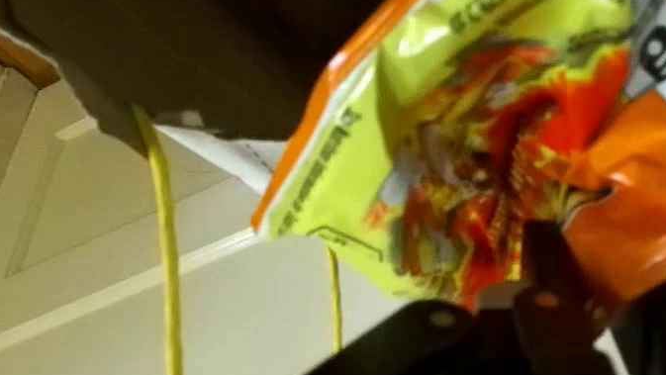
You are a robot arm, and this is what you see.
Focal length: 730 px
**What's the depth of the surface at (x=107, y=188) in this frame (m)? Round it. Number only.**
1.01

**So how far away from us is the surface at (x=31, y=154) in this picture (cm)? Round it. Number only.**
118

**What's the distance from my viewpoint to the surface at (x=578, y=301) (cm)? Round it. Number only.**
12

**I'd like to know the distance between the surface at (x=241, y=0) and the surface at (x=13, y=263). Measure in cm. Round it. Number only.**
76

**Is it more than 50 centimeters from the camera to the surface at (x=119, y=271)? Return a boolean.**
True

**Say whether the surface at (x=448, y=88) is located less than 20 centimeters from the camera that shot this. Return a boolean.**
True

